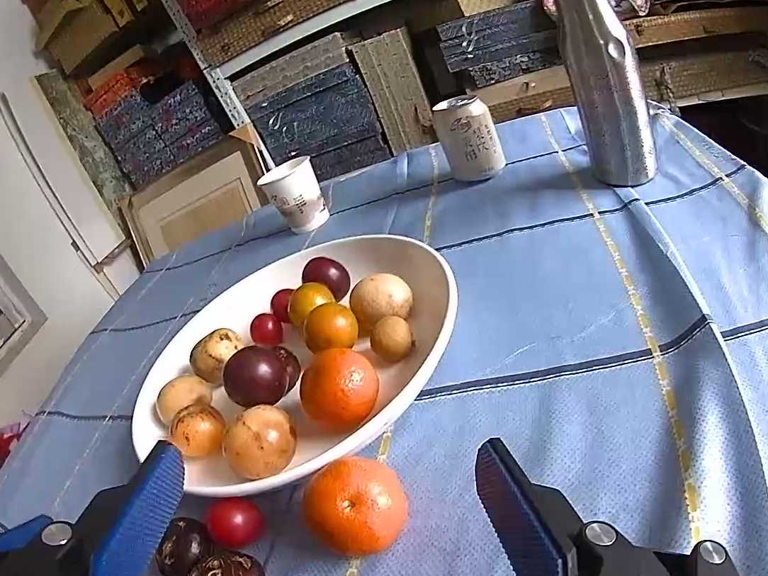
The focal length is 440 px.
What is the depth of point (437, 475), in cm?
20.7
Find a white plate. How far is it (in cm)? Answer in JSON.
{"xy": [413, 260], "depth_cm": 32.2}
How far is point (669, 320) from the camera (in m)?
0.20
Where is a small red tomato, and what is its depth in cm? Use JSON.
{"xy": [236, 522], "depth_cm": 20.8}
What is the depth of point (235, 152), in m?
1.32
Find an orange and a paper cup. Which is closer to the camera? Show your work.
Orange: at (354, 503), depth ≈ 17.4 cm
Paper cup: at (291, 186), depth ≈ 51.2 cm
Comparison: 17.4 < 51.2
Closer: orange
